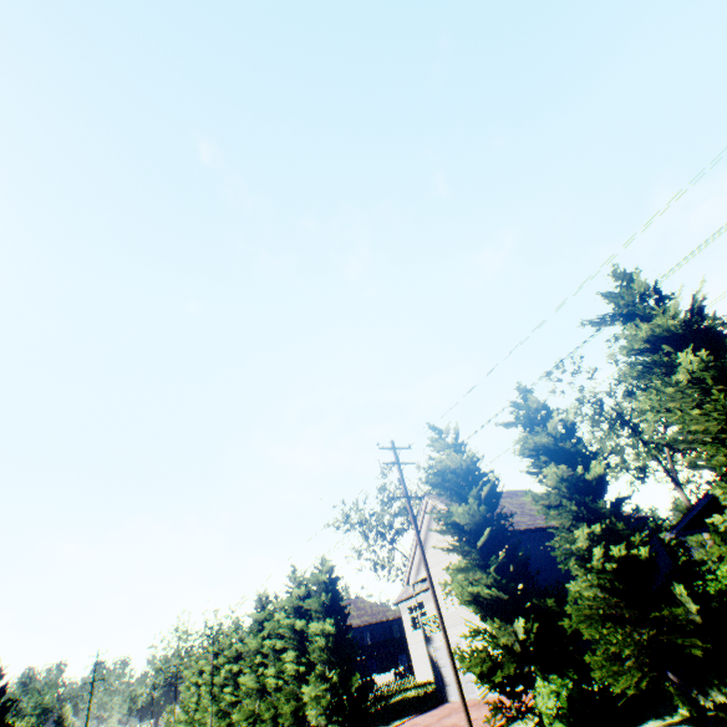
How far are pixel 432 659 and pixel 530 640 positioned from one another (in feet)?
47.8

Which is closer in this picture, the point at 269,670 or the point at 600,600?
the point at 600,600

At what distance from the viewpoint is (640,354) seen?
40.0 ft

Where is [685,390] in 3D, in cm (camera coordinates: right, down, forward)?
(871, 74, 1057)

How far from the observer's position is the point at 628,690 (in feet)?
34.9

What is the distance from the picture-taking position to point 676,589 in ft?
35.3

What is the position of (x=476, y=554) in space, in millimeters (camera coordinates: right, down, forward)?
(4774, 8058, 16788)

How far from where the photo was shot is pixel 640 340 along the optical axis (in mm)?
11881

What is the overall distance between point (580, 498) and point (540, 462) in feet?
6.10

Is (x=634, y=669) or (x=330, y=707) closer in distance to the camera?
(x=634, y=669)

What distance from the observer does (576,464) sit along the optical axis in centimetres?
1412

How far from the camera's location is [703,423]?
10234 mm

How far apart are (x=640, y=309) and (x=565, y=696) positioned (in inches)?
483

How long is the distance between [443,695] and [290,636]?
1372cm

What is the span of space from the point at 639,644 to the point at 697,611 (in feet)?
6.07

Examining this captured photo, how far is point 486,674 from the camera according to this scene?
14.5 m

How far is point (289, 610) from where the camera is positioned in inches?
1342

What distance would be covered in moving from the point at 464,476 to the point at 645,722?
9490mm

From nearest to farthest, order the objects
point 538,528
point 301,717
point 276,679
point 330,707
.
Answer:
point 538,528 → point 330,707 → point 301,717 → point 276,679

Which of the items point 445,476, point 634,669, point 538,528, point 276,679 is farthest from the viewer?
point 276,679

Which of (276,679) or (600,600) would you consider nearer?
(600,600)

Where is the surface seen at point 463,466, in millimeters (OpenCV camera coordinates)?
(4877, 4987, 19194)

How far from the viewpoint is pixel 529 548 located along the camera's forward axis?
23.0m
